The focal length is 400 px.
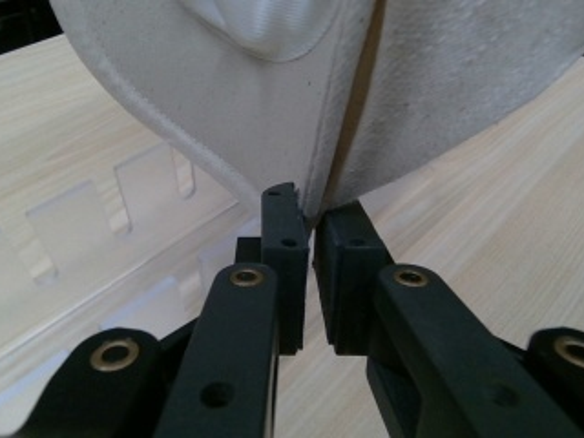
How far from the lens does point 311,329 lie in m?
0.20

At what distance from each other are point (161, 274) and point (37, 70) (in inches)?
10.30

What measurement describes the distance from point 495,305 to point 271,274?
178 mm

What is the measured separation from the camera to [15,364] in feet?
0.59

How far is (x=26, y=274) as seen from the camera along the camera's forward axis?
167mm

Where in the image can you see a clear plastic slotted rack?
(30, 247)

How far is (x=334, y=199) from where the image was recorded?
10.2 cm

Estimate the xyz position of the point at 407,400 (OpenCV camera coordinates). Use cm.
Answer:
(2.1, 3.4, 7.4)

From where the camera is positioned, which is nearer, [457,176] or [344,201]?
[344,201]

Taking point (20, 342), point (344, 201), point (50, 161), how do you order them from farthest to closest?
point (50, 161) > point (20, 342) > point (344, 201)

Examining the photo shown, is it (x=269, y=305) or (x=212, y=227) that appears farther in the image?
(x=212, y=227)

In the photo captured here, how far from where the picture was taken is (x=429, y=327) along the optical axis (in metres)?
0.06

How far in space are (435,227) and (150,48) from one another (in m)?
0.18

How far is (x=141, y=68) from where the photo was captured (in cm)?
15.2

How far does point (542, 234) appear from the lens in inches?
9.59

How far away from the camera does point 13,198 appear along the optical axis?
0.811 ft

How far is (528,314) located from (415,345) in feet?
0.59

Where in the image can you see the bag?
[258, 119]

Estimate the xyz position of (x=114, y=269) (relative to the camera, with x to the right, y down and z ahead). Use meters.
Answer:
(-0.093, 0.026, 0.202)
